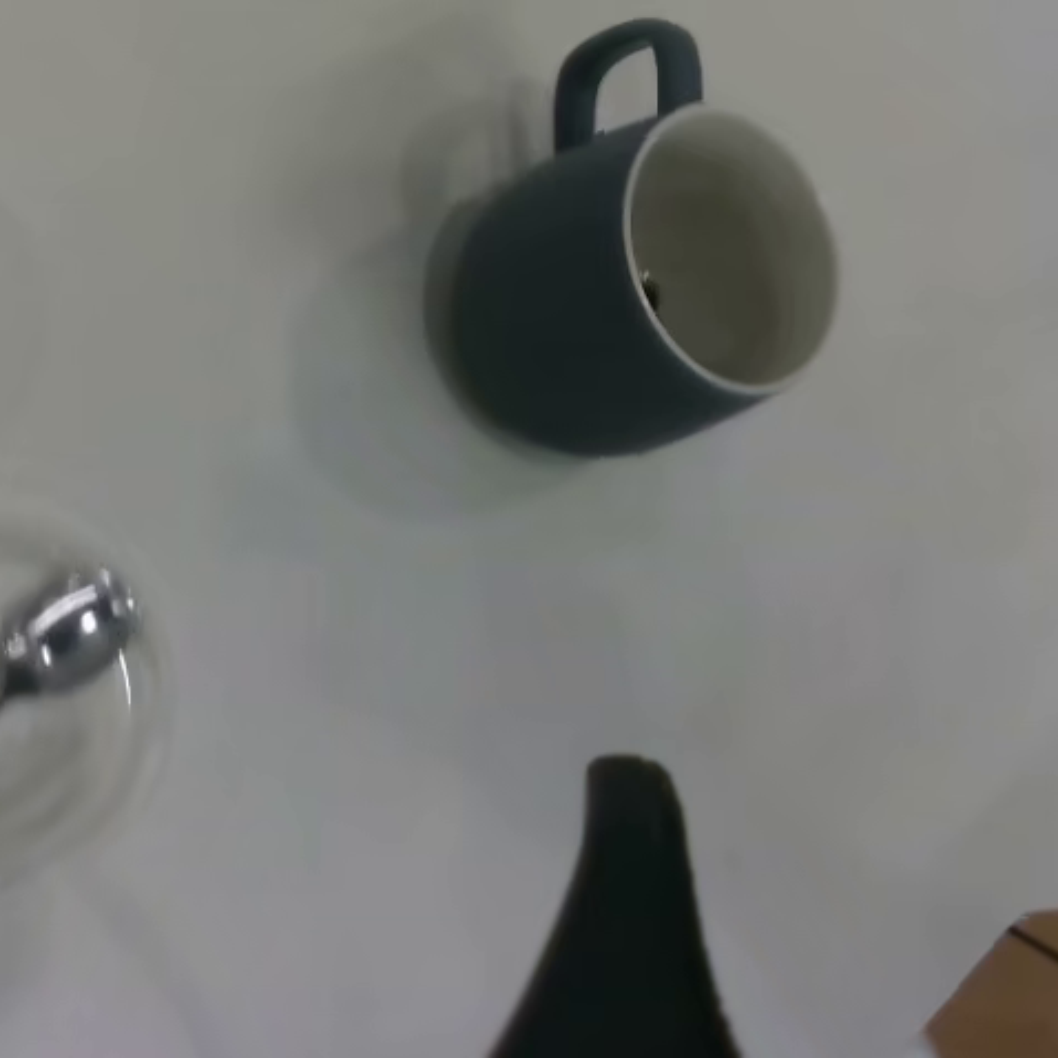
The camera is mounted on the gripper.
is the cup over 60 mm wide
(Y/N)
Y.
Quick one: depth of the cup?
421 mm.
Give the depth of the spoon relative to the camera.
357 mm.
Give an estimate of the distance between the cup @ (696, 310) and the spoon @ (76, 625).
207 mm.
